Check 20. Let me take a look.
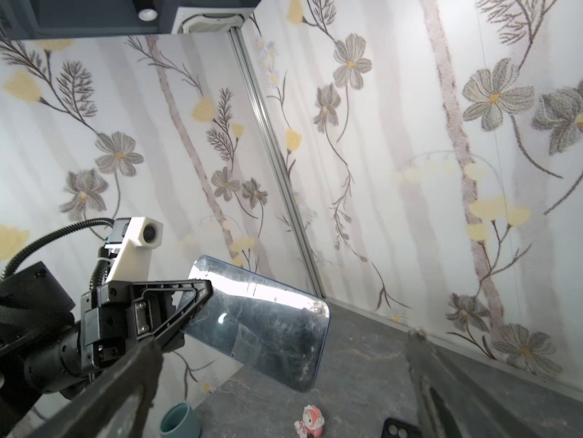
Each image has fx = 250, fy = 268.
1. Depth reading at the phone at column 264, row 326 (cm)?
21.8 cm
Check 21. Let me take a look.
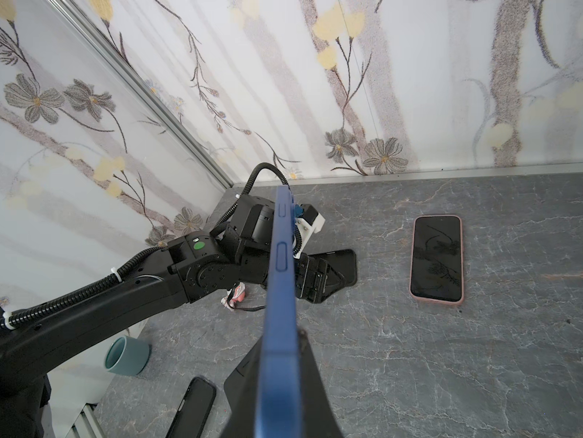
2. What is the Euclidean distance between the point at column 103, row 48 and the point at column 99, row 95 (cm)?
11.1 cm
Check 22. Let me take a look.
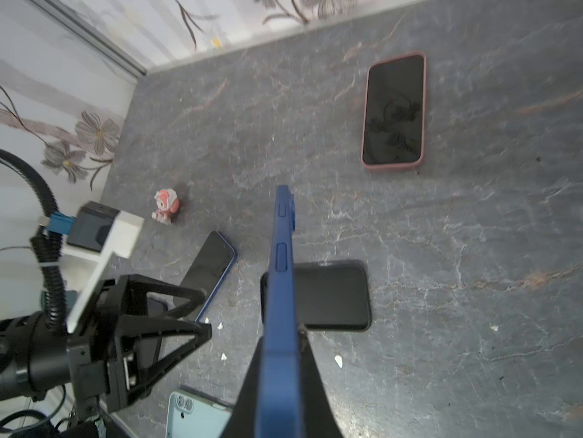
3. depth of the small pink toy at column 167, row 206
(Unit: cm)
45.9 cm
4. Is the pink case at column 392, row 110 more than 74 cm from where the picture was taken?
No
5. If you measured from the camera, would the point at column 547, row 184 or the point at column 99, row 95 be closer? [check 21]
The point at column 547, row 184
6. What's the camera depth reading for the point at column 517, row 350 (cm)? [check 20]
54.3 cm
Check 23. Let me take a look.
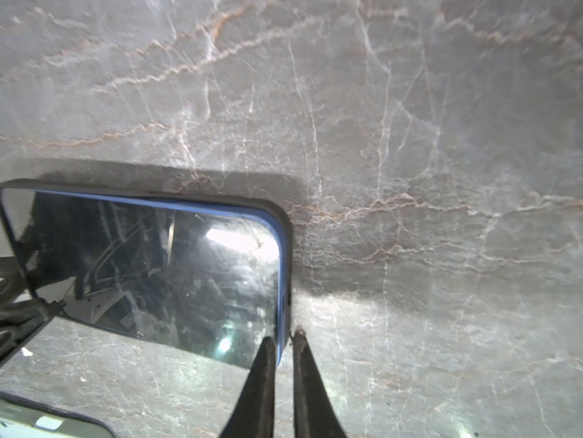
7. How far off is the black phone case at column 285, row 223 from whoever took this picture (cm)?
10.0 cm
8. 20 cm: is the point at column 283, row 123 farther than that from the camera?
No
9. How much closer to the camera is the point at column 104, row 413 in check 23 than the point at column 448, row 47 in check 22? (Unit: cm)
14.0 cm
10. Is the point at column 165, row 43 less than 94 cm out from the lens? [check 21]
Yes
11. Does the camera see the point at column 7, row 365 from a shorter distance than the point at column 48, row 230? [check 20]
Yes
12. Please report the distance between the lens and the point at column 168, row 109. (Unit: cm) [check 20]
67.9 cm
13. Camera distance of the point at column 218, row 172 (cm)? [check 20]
77.4 cm
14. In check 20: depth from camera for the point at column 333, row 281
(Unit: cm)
93.4 cm
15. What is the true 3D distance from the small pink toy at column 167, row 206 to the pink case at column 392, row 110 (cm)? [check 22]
40.8 cm
